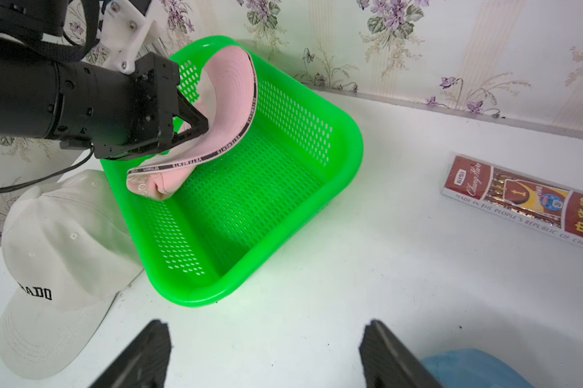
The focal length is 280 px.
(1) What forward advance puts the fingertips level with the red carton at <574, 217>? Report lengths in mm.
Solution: About 174 mm.
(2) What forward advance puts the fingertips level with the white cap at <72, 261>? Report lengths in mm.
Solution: About 192 mm.
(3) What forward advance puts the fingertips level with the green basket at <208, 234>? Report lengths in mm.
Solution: About 256 mm.
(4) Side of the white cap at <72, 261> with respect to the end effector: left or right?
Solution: Left.
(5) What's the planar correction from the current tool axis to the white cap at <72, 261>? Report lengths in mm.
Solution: 226 mm left, 147 mm down.
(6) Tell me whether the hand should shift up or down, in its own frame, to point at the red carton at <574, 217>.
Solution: Down.
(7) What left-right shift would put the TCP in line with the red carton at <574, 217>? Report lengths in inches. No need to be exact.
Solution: 12 in right.
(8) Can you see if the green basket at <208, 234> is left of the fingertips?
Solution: Yes.
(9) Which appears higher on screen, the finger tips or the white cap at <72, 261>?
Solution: The white cap at <72, 261>.
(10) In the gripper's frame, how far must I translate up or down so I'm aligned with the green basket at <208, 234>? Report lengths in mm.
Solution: 159 mm down.
